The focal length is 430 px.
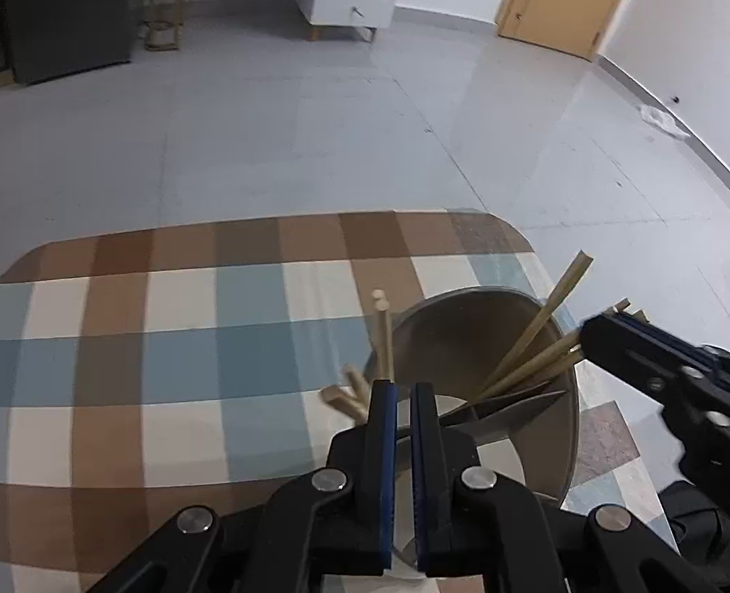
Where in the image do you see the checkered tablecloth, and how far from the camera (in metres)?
(137,360), 0.302 metres

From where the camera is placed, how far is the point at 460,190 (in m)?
1.083

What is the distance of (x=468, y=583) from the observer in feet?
0.812

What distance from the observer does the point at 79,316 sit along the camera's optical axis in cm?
31.1

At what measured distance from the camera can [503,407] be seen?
0.180 m

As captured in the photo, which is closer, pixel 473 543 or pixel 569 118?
pixel 473 543

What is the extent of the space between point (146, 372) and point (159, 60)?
4.731ft

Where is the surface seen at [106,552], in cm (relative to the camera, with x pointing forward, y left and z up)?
(21.4, 17.9, -17.1)

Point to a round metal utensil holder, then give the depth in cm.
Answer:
(541, 444), 20.2 cm

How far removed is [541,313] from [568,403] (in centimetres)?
5.0

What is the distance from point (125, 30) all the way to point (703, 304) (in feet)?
6.997

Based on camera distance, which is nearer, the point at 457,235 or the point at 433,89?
the point at 457,235

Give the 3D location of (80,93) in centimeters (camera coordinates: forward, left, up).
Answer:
(107.4, 95.5, 65.6)

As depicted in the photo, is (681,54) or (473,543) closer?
(473,543)

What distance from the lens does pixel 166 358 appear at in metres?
0.310

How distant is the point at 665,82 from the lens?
196.0 cm

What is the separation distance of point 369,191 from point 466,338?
870 mm

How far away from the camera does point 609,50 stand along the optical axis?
2.290m

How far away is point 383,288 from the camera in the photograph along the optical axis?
389 millimetres
